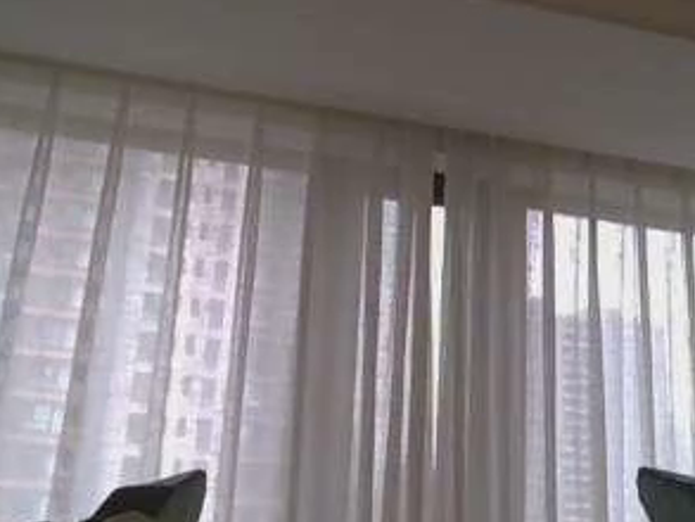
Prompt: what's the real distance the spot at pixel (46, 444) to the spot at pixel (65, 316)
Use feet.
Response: 1.1 ft

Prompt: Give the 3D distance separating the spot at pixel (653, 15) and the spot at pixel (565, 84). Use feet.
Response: 1.1 ft

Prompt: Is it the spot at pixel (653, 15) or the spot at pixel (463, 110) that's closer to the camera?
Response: The spot at pixel (653, 15)

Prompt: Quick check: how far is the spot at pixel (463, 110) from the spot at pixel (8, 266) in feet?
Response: 4.3 ft

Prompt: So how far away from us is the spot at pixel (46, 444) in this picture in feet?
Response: 7.8 ft

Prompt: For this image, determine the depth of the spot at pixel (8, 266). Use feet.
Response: 8.2 ft

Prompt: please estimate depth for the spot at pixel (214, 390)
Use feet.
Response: 8.3 ft

